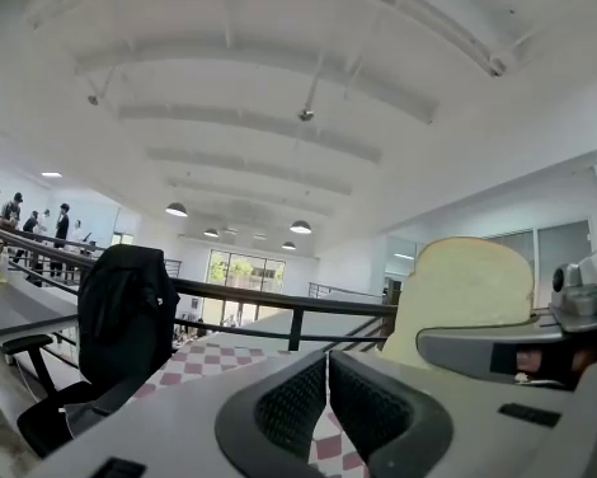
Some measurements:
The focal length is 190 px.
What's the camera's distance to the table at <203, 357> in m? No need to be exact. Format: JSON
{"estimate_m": 0.7}
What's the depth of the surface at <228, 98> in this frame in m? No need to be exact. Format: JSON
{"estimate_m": 2.9}
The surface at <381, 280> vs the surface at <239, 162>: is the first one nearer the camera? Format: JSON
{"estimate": true}
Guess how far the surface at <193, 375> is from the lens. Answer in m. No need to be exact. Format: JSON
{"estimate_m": 0.5}
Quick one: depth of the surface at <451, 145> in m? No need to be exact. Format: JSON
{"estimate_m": 1.8}
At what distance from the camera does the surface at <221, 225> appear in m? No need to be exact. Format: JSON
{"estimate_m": 6.5}
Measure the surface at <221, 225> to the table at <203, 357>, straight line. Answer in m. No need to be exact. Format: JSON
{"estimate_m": 6.3}
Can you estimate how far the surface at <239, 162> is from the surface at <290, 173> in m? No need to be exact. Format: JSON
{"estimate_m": 1.3}
